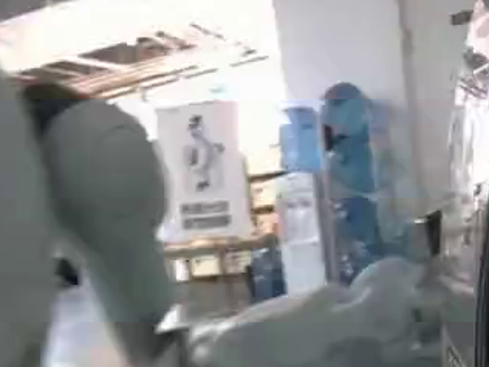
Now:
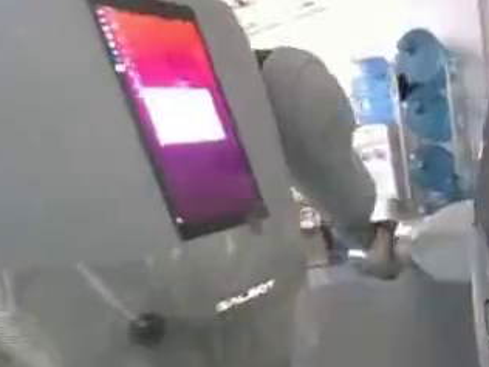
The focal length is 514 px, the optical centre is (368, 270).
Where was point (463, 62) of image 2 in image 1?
[389, 118]
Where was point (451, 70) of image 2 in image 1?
[375, 125]
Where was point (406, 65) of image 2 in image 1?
[331, 117]
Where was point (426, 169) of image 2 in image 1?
[350, 219]
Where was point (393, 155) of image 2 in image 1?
[318, 204]
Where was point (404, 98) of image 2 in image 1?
[330, 148]
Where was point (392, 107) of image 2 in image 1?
[318, 157]
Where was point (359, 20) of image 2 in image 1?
[289, 71]
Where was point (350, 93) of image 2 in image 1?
[277, 141]
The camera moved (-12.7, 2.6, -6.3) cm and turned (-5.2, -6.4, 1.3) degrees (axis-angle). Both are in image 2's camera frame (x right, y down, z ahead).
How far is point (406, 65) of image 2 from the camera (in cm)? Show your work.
Same point in image 1: (331, 117)
Lens distortion: small
Without the rotation = (331, 117) rotated by (5.2, 6.4, -1.3) degrees = (384, 65)
Parallax in x = 384 - 406 = -22 px
Pixels from centre = 384 - 368 = 16 px
Depth = (focal length * move right - pixels from centre * move ahead) / parallax = (514 * (-12.7) - 16 * (-6.3)) / (-22) = (-6527.8 - (-100.8)) / (-22) = -6427 / (-22) = 292.1 cm
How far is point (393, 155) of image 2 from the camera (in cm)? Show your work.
Same point in image 1: (318, 204)
Lens distortion: small
Without the rotation = (318, 204) rotated by (5.2, 6.4, -1.3) degrees = (373, 157)
Parallax in x = 373 - 393 = -20 px
Pixels from centre = 373 - 368 = 5 px
Depth = (focal length * move right - pixels from centre * move ahead) / parallax = (514 * (-12.7) - 5 * (-6.3)) / (-20) = (-6527.8 - (-31.5)) / (-20) = -6496.3 / (-20) = 324.8 cm
